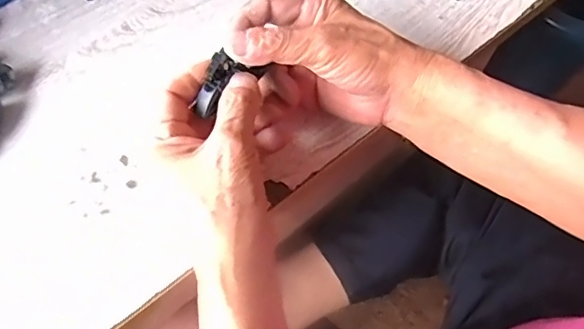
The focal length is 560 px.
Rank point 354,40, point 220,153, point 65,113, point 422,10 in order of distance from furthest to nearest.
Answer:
point 422,10
point 65,113
point 354,40
point 220,153

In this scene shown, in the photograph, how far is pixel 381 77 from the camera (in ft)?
1.146

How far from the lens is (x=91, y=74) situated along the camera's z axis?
17.02 inches

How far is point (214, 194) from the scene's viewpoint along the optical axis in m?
0.305

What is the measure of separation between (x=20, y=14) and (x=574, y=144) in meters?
0.431

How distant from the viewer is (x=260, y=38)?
341 mm

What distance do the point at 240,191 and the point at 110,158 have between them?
143 mm

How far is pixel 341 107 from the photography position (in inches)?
15.15

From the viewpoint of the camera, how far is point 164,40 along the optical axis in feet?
1.477

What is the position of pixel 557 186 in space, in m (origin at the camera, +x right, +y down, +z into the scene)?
(0.160, 0.013, 0.340)

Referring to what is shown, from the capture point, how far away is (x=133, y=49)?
44.5 centimetres

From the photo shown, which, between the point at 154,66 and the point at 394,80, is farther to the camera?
the point at 154,66

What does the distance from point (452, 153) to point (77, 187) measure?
26.0 cm

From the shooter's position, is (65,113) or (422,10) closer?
(65,113)

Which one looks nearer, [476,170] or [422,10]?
[476,170]

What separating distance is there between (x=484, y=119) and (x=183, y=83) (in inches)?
7.46

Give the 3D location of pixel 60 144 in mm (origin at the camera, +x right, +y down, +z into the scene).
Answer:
(-171, -15, 406)

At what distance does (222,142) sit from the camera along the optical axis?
312 millimetres

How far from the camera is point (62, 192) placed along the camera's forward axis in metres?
0.391

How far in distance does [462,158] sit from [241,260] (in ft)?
0.545

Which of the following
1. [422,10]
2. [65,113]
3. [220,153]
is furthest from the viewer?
[422,10]

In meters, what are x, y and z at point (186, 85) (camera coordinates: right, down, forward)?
(-0.067, -0.050, 0.352)

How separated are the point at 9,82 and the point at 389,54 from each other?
0.284 meters
